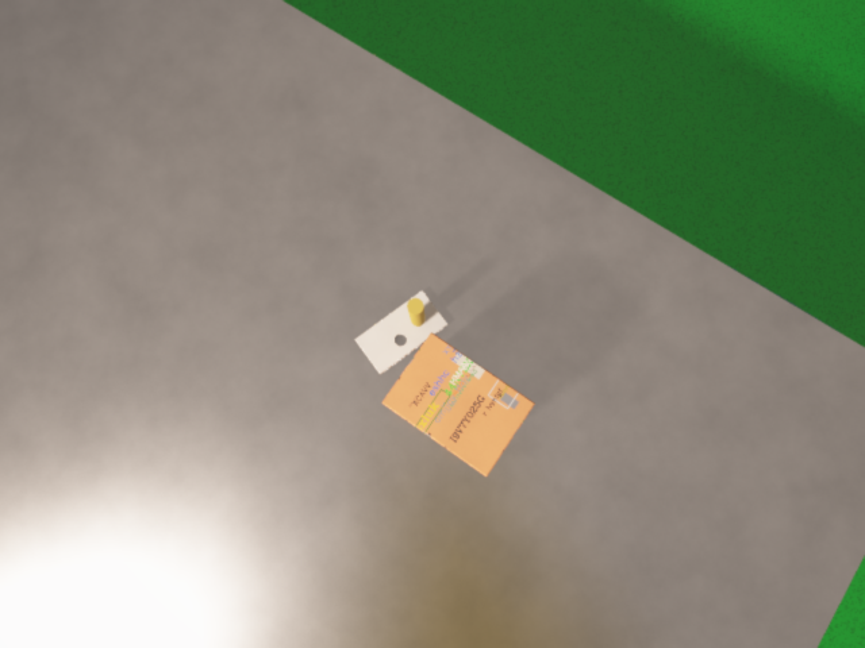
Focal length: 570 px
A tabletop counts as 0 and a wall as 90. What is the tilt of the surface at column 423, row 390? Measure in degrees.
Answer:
0
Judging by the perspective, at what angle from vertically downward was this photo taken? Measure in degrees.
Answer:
8
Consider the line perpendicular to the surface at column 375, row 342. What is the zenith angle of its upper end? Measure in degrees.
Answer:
0
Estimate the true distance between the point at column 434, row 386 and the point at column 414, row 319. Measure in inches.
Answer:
4
